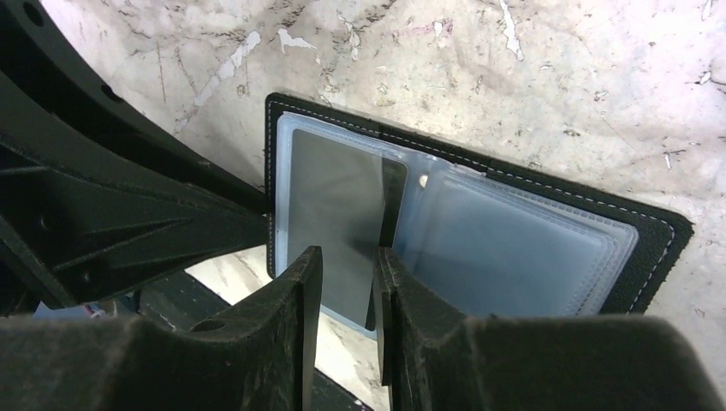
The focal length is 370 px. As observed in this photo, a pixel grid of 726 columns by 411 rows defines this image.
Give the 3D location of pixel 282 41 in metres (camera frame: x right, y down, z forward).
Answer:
(-0.035, -0.070, 0.156)

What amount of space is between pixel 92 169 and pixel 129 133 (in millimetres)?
30

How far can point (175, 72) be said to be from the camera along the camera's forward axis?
0.656 ft

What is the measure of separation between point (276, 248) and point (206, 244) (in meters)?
0.038

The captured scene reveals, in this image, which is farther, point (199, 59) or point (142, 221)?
point (199, 59)

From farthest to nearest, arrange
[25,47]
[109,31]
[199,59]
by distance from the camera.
[109,31], [199,59], [25,47]

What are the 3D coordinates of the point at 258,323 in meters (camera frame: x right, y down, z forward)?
(-0.021, 0.023, 0.073)

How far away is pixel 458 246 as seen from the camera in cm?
13.1

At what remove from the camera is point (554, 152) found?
116 millimetres

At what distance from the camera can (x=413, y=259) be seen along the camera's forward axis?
0.144 meters

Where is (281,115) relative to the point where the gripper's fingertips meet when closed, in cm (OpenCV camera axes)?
(-3.0, -5.9, 1.4)

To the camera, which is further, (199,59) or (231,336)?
(199,59)

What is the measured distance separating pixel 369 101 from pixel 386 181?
3.2 centimetres

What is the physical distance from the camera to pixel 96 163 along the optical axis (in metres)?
0.120

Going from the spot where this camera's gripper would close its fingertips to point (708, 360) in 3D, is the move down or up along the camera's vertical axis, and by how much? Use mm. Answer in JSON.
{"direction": "down", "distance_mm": 28}

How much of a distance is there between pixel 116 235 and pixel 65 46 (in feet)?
0.236

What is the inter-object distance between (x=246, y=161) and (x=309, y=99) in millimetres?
56

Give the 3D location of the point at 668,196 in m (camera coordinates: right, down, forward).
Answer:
(0.086, -0.003, 0.104)

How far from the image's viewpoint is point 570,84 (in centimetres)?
10.7

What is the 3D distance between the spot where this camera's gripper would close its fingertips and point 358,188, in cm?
2.6

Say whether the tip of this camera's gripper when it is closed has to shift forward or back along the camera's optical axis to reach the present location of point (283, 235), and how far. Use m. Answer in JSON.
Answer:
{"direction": "forward", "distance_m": 0.035}

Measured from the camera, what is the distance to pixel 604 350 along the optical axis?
32mm

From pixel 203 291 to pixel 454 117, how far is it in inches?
8.74

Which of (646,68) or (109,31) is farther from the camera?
(109,31)

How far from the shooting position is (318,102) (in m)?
0.157

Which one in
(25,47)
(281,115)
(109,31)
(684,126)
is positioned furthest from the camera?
(109,31)

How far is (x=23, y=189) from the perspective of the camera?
0.117 metres
